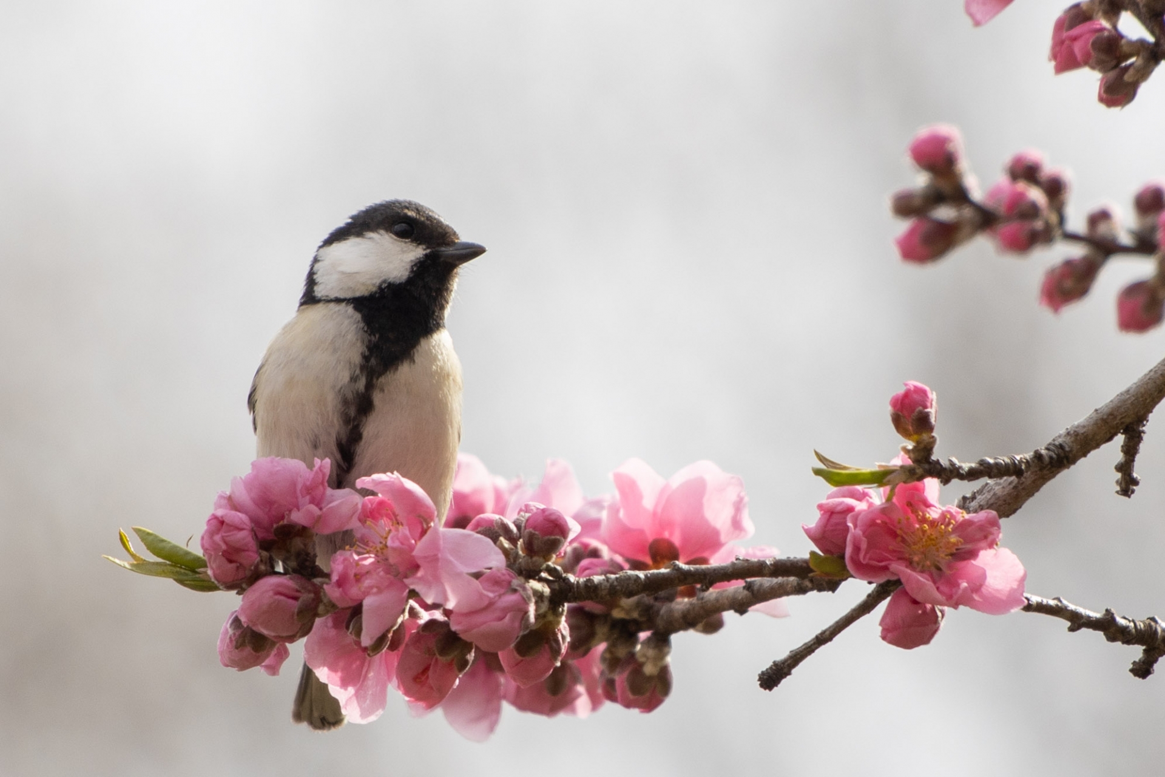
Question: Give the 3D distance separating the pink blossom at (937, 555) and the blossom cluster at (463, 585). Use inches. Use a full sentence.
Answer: distance from the pink blossom at (937, 555) to the blossom cluster at (463, 585) is roughly 3.5 inches

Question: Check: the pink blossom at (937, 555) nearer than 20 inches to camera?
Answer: yes

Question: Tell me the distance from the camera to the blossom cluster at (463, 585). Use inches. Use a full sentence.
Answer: The distance between the lens and the blossom cluster at (463, 585) is 11.3 inches.

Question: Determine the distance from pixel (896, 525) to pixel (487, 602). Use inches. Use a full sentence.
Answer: A string stretched from pixel (896, 525) to pixel (487, 602) would measure 3.0 inches.

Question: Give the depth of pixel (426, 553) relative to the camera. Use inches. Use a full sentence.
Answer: The z-distance from the camera to pixel (426, 553) is 11.4 inches.

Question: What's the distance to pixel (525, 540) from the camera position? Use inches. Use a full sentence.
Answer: The camera sees pixel (525, 540) at a depth of 11.8 inches.

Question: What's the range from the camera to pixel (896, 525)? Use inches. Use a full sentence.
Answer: The range from the camera to pixel (896, 525) is 11.5 inches.

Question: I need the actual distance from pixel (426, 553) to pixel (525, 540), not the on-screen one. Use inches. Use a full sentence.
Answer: A straight line from pixel (426, 553) to pixel (525, 540) would be 0.8 inches long.

